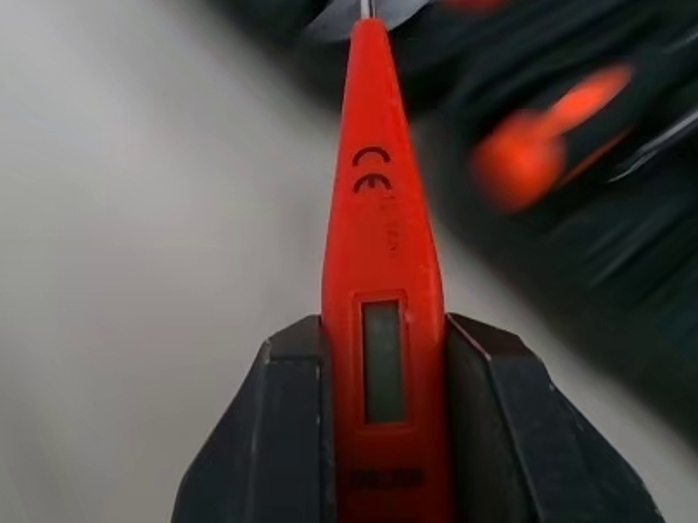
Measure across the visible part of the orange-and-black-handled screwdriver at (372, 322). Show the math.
Real span ≈ 1.6 cm
Edges: (323, 324), (444, 320)
Span in pixels = √((444 - 323)² + (324 - 320)²) = 121 px
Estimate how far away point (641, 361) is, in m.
0.149
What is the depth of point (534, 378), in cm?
7.5
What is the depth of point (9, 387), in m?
0.143
